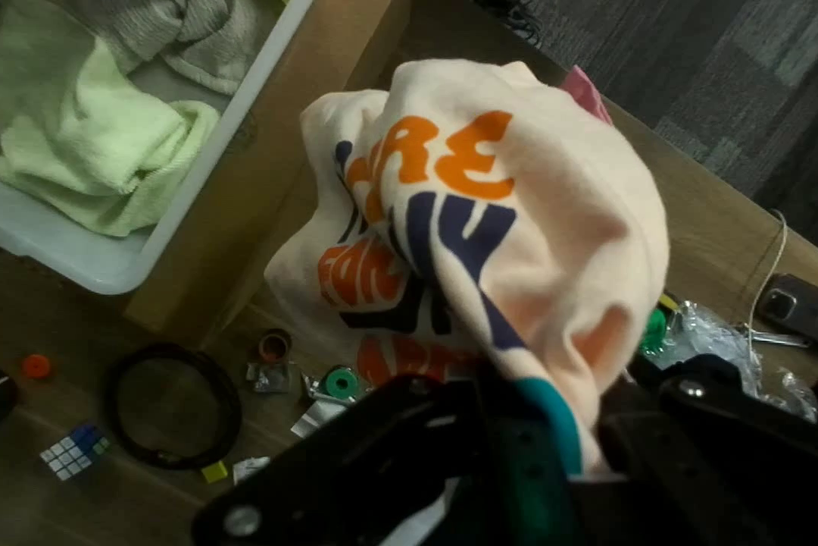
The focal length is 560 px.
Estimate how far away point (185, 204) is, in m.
0.47
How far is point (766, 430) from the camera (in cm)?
10.6
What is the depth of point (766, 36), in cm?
150.5
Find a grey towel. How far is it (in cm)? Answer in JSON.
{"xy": [218, 45], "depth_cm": 51.1}
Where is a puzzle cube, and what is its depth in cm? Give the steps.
Position in the image: (75, 452)
Endpoints: (65, 436), (87, 468)
Size in pixels = sqrt((87 - 65)**2 + (468 - 436)**2) = 39 px
Physical size ~ 5.9 cm
Depth = focal length * physical size / size in pixels = 560 * 5.9 / 39 = 84.7 cm
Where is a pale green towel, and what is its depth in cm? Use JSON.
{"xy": [98, 144], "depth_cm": 48.5}
